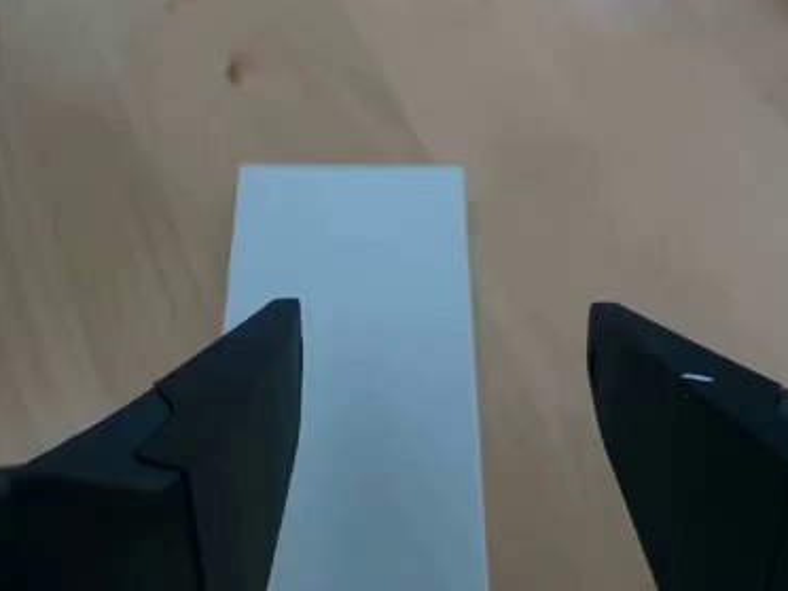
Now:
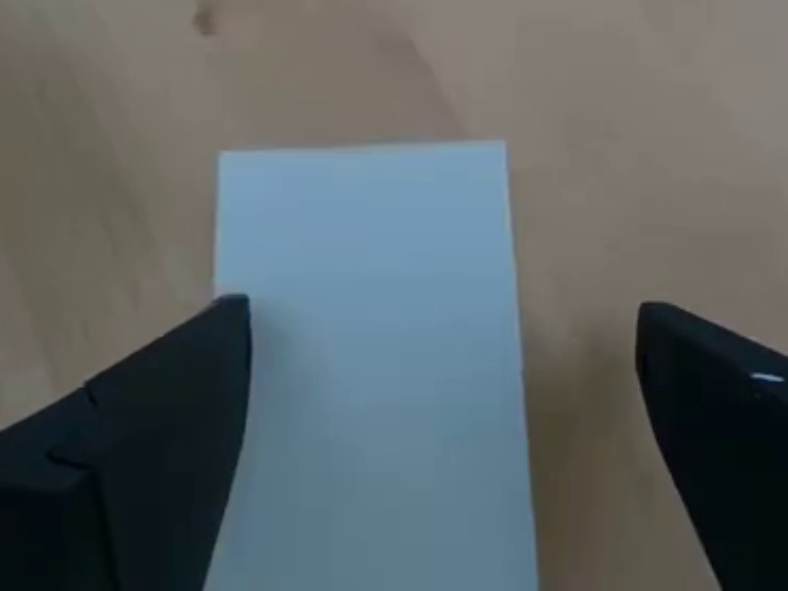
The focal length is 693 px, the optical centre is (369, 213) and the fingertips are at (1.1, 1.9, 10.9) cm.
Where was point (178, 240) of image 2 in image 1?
[200, 241]
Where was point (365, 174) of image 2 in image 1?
[354, 191]
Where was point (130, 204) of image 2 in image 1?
[162, 211]
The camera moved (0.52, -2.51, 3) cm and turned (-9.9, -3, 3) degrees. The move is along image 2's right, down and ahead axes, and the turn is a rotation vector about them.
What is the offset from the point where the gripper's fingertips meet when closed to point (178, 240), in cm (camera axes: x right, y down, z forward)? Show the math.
Same point in image 1: (200, 241)
Lens distortion: small
Without the rotation = (200, 241) rotated by (9.9, 3, -3) degrees = (236, 129)
Shift in y = 129 - 240 = -111 px
Pixels from centre = 129 - 213 = -84 px
Depth = (focal length · move down - pixels from centre · move ahead) / shift = (693 · (-2.51) - (-84) · 3) / (-111) = (-1739.43 - (-252)) / (-111) = -1487.43 / (-111) = 13.4 cm
Right of the camera = (x - centre x) · depth / focal length = (178 - 369) · 13.4 / 693 = -3.7 cm
Down from the camera = (y - centre y) · depth / focal length = (240 - 213) · 13.4 / 693 = 0.5 cm
Offset = (right, down, depth) - fingertips = (-3.7, 0.5, 13.4) - (1.1, 1.9, 10.9) = (-4.8, -1.4, 2.5) cm
Between the fingers? no
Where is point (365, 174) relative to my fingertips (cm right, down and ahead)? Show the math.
Same point in image 1: (354, 191)
Lens distortion: small
Without the rotation = (354, 191) rotated by (9.9, 3, -3) degrees = (386, 69)
Shift in y = 69 - 174 = -105 px
Pixels from centre = 69 - 213 = -144 px
Depth = (focal length · move down - pixels from centre · move ahead) / shift = (693 · (-2.51) - (-144) · 3) / (-105) = (-1739.43 - (-432)) / (-105) = -1307.43 / (-105) = 12.5 cm
Right of the camera = (x - centre x) · depth / focal length = (365 - 369) · 12.5 / 693 = -0.1 cm
Down from the camera = (y - centre y) · depth / focal length = (174 - 213) · 12.5 / 693 = -0.7 cm
Offset = (right, down, depth) - fingertips = (-0.1, -0.7, 12.5) - (1.1, 1.9, 10.9) = (-1.2, -2.6, 1.6) cm
Between the fingers? no
